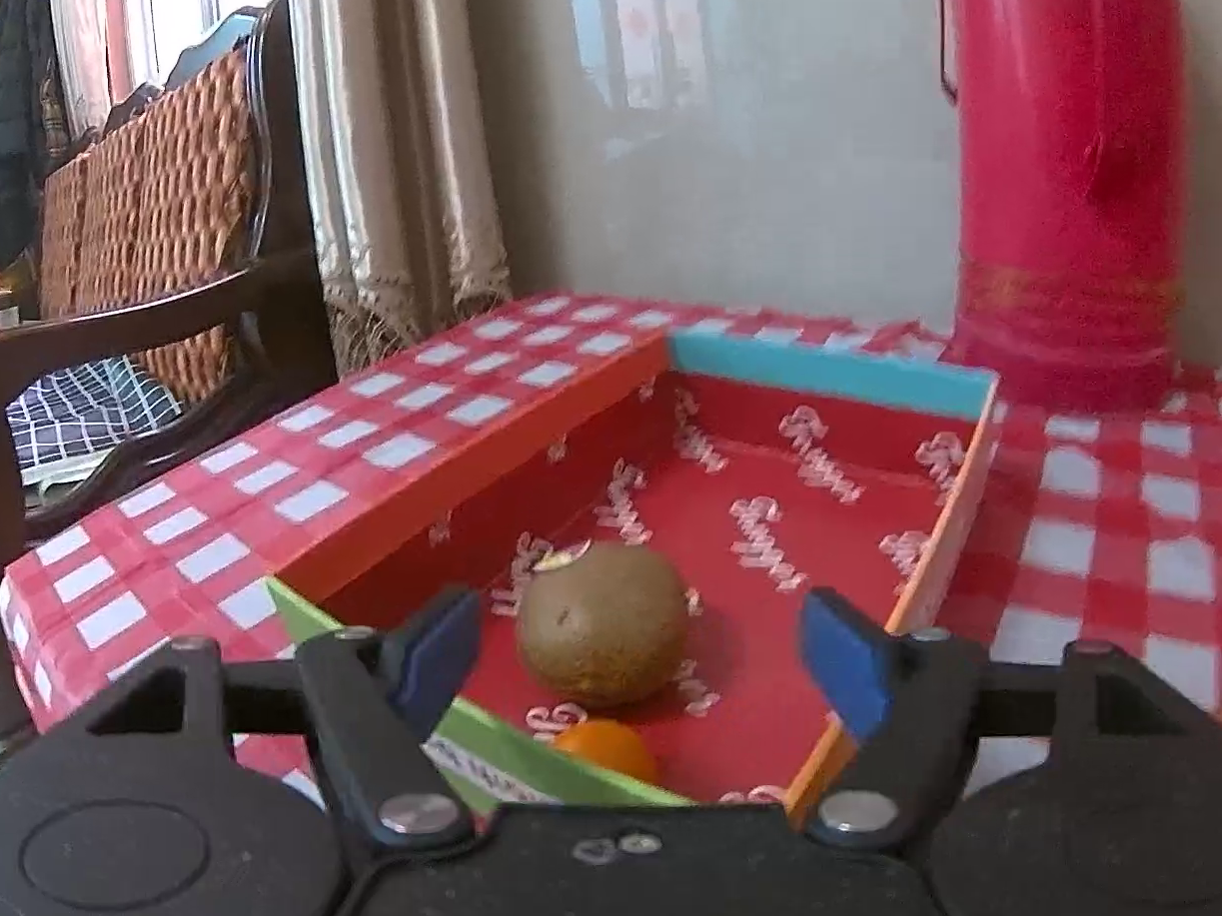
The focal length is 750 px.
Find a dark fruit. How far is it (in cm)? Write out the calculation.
Position in the image: (602, 618)
Opposite edges: (517, 625), (686, 625)
Size in pixels = 686 − 517 = 169 px
True size ≈ 5.2 cm
Distance from the camera = focal length × true size ÷ size in pixels = 750 × 5.2 ÷ 169 = 23.1 cm
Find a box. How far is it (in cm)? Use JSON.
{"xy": [779, 469], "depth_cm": 35.3}
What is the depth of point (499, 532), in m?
0.300
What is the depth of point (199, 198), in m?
0.828
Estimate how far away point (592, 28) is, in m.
0.622
